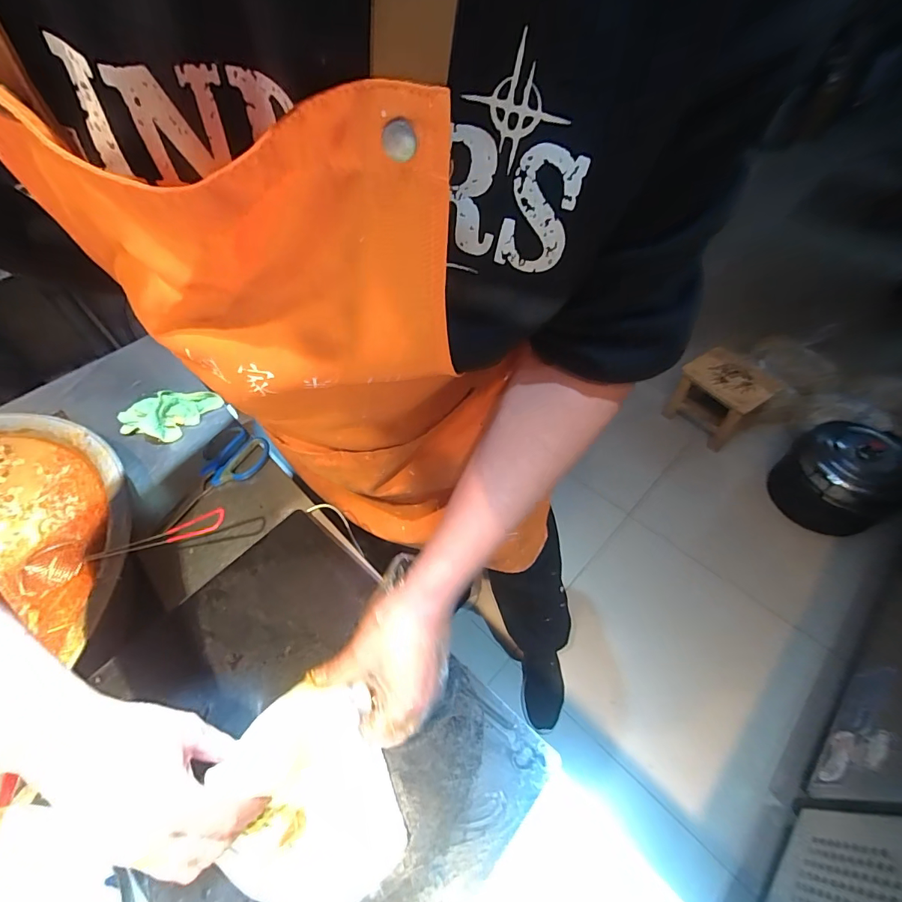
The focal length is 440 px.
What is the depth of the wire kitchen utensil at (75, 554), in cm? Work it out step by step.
Opposite edges: (18, 575), (224, 516)
Physical span: about 24.2 cm
Span in the image = sqrt((224 - 18)^2 + (575 - 516)^2) = 214 px
Depth = focal length * physical span / span in the image = 440 * 24.2 / 214 = 49.8 cm
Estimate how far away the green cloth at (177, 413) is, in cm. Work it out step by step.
Opposite edges: (124, 435), (211, 391)
Physical span: about 15.4 cm
Span in the image = sqrt((211 - 124)^2 + (435 - 391)^2) = 97 px
Depth = focal length * physical span / span in the image = 440 * 15.4 / 97 = 69.9 cm
